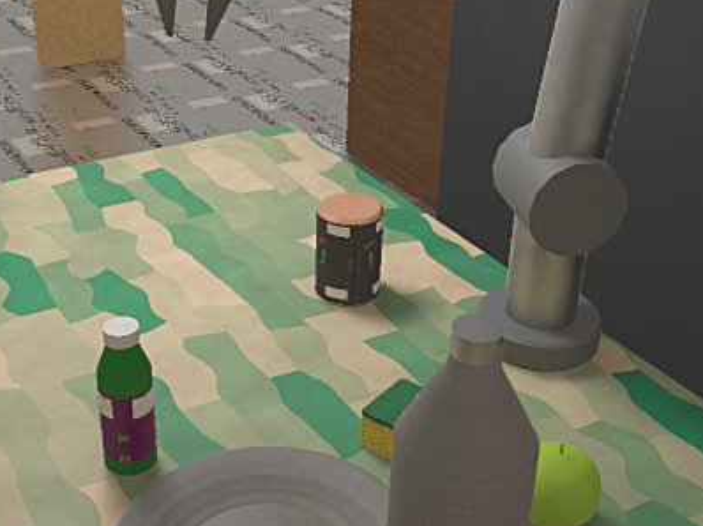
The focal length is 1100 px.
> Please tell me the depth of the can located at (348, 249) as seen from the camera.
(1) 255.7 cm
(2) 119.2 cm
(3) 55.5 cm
2
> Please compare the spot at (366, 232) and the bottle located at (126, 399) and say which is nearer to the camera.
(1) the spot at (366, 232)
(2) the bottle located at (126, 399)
2
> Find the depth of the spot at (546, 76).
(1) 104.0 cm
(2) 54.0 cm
1
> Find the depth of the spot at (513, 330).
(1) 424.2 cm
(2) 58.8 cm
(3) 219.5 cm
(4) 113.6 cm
4
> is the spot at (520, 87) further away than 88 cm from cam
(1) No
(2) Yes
2
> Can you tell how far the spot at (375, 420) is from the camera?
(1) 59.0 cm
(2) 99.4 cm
2
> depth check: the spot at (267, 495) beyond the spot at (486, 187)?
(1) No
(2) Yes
1
